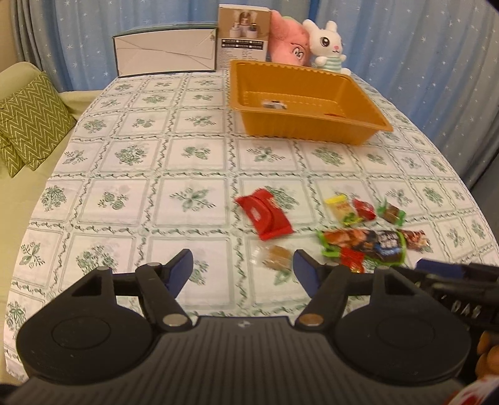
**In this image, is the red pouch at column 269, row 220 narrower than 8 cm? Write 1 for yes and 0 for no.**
1

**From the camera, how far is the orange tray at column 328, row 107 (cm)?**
44.5 cm, roughly.

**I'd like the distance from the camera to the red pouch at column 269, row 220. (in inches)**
Roughly 8.9 in from the viewpoint.

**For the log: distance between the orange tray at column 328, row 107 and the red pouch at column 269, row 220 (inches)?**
Just about 13.5 in.

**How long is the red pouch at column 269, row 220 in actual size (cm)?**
Roughly 5.2 cm.

